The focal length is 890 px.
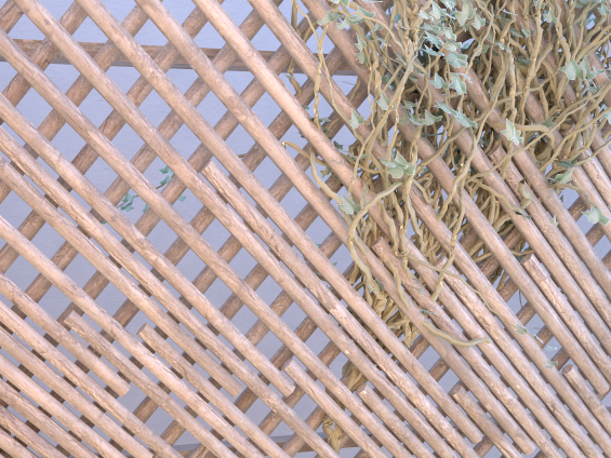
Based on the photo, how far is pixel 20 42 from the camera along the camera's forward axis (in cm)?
192

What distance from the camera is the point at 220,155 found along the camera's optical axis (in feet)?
6.35

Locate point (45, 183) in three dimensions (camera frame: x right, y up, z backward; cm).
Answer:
(-48, 7, -182)

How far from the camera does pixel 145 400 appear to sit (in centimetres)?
194

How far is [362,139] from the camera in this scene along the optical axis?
6.64 feet

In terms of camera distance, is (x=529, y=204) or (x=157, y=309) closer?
(x=157, y=309)

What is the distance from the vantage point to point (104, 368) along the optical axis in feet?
6.07

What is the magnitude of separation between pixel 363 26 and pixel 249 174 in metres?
0.38

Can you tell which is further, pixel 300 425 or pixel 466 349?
pixel 466 349

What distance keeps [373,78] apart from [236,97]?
280 millimetres

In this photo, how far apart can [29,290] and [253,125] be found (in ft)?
1.77

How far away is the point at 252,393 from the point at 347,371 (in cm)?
23

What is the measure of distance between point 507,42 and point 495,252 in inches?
15.7

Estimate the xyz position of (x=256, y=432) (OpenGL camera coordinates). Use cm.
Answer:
(-11, -41, -196)

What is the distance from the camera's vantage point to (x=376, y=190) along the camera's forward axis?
2110 mm

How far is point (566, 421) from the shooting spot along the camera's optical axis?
7.31ft

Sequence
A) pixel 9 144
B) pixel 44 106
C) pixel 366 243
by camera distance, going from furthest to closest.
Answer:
pixel 44 106, pixel 366 243, pixel 9 144

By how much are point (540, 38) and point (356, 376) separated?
74 centimetres

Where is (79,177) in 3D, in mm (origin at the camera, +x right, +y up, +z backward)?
(-421, 84, -1845)

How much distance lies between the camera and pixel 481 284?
213cm

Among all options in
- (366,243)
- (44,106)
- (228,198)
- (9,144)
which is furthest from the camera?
(44,106)

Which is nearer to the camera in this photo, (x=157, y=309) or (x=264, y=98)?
(x=157, y=309)

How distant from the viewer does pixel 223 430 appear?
6.34 ft
